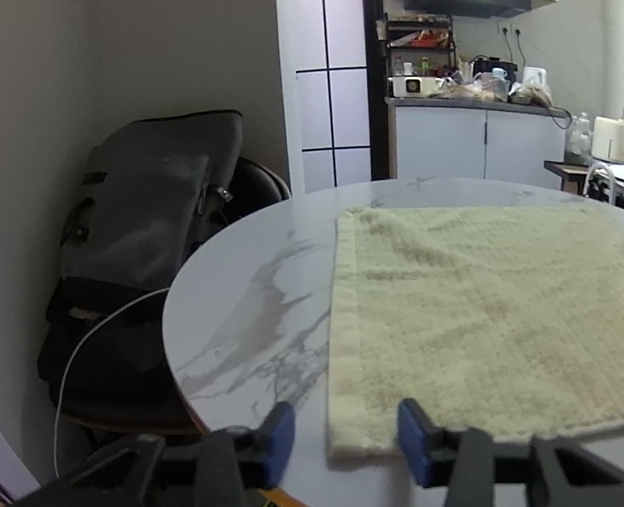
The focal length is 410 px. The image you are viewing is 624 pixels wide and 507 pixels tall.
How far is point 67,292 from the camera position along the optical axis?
68.1 cm

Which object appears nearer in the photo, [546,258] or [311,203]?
[546,258]

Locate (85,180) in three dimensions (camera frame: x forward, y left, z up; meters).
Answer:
(0.742, 0.464, 0.165)

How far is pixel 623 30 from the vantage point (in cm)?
176.7

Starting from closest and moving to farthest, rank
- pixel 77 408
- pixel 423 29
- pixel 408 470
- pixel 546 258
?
pixel 408 470 → pixel 546 258 → pixel 77 408 → pixel 423 29

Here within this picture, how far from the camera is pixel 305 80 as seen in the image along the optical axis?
2.48 metres

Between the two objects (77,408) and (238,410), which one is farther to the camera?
(77,408)

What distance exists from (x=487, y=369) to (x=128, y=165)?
2.502ft

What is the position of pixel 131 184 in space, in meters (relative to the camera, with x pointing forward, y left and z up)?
(0.728, 0.347, 0.142)

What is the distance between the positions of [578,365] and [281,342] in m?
0.17

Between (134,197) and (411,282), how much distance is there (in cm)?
60.8

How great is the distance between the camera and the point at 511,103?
1957mm

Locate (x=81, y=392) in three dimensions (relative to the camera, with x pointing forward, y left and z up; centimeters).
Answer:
(59.5, 40.4, -22.1)

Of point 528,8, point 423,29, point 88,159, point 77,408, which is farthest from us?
point 423,29

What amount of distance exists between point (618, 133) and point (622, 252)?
2.06 m

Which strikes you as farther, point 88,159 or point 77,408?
point 88,159

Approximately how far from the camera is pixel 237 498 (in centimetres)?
6.5

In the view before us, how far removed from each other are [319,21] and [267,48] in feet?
5.91

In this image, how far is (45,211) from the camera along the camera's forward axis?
2.338 feet

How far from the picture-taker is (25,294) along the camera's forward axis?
25.34 inches

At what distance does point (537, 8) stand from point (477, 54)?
0.60 metres

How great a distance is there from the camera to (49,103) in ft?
2.31

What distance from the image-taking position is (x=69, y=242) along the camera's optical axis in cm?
69.2
